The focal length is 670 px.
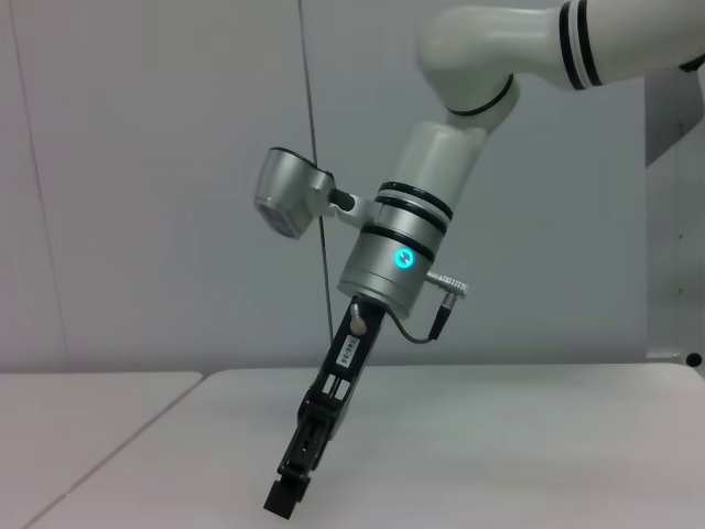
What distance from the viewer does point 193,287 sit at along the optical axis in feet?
2.940

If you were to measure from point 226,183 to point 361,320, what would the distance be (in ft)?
1.500

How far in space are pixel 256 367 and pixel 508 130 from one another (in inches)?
17.44

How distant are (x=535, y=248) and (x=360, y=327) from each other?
0.416 metres

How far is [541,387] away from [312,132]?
1.320ft

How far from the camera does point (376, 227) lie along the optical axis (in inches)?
18.62

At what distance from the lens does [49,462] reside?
2.123ft

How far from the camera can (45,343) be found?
944mm

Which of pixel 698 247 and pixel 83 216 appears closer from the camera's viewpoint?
pixel 83 216

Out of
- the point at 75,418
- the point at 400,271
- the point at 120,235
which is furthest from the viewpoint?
the point at 120,235

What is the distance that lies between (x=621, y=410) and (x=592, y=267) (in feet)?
0.675

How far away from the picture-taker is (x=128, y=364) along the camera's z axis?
932 mm

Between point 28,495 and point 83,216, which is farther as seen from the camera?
point 83,216

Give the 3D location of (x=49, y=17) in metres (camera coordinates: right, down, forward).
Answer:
(-0.372, -0.316, 0.851)

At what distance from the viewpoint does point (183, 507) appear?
0.544 metres

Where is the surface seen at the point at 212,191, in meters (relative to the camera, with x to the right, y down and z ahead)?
(-0.171, -0.100, 0.866)

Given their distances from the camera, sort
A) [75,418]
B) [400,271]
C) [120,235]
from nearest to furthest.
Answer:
1. [400,271]
2. [75,418]
3. [120,235]

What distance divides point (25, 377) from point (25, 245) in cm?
18.0

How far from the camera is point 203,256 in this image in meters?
0.885

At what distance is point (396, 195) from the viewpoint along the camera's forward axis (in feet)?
1.554

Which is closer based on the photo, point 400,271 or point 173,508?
point 400,271

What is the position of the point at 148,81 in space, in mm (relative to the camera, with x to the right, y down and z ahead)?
(-247, -236, 849)

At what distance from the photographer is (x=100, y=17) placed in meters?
0.841
